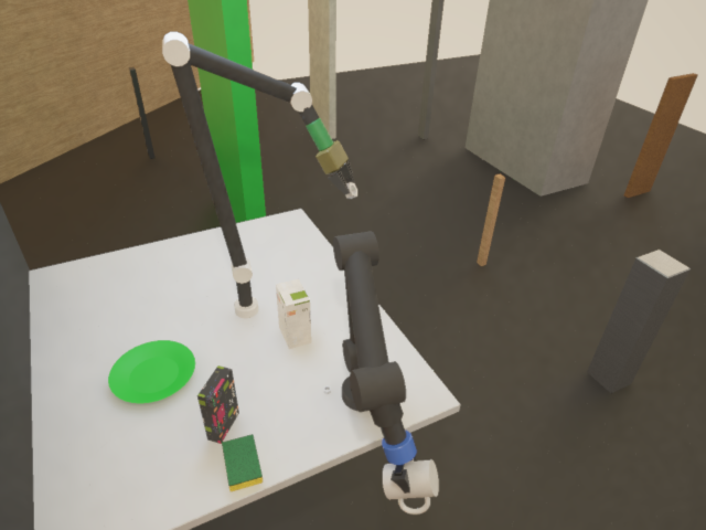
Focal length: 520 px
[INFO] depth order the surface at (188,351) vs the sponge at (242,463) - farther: surface at (188,351)
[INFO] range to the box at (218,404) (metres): 1.17
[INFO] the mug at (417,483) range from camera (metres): 1.00
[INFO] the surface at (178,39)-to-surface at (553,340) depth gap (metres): 1.44
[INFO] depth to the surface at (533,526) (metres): 1.80
